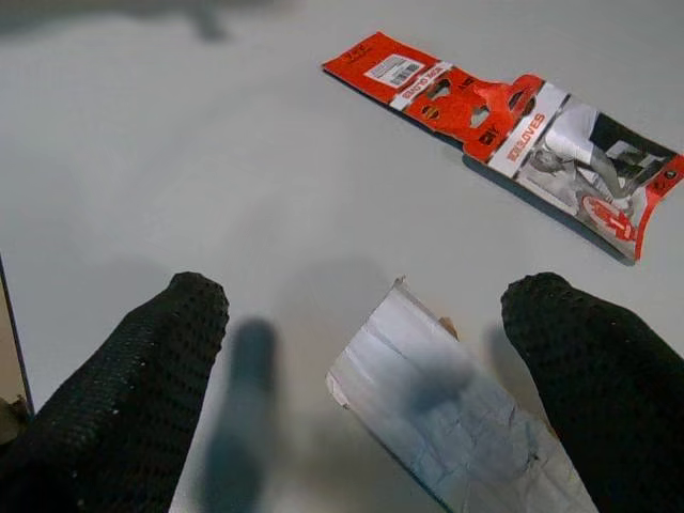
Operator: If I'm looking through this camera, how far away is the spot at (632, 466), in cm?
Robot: 6
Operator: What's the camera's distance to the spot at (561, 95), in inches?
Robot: 7
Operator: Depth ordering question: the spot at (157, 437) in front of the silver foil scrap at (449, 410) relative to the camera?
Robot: yes
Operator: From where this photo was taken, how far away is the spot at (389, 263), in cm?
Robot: 15
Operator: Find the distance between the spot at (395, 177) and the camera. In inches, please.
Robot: 7
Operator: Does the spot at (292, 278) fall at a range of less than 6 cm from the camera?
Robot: no
